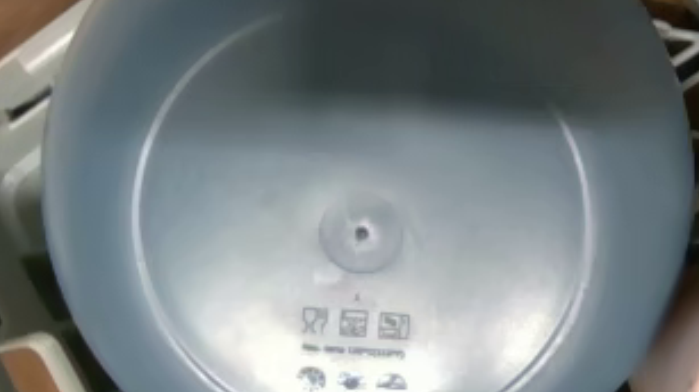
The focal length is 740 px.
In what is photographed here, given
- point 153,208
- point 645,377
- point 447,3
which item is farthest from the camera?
point 645,377

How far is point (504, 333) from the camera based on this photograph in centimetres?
19.3

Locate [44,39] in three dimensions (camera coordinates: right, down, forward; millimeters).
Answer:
(-94, -49, 240)

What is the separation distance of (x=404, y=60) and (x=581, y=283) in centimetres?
7.3

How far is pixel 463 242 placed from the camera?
0.619 feet

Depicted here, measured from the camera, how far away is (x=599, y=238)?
186 mm

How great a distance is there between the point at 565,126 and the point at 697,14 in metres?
0.123

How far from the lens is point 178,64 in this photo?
18.9cm

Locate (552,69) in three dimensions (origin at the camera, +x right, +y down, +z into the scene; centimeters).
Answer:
(5.0, -3.1, 17.9)

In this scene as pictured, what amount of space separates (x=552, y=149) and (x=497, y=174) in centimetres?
1.5

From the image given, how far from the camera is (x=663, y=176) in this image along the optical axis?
186 mm

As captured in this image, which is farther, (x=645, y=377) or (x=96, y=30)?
(x=645, y=377)

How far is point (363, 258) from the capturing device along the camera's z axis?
0.193m

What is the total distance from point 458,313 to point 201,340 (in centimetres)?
7.0

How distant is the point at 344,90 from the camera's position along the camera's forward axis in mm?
184

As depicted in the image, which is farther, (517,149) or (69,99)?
(69,99)

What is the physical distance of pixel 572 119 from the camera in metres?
0.180

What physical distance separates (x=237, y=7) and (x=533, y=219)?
0.091 m

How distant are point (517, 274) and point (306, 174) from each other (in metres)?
0.060

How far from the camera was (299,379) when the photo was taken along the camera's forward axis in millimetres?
203

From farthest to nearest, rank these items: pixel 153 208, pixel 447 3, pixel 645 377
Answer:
pixel 645 377, pixel 153 208, pixel 447 3

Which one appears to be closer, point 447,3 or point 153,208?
point 447,3

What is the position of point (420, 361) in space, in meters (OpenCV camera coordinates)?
(0.019, 0.044, 0.197)
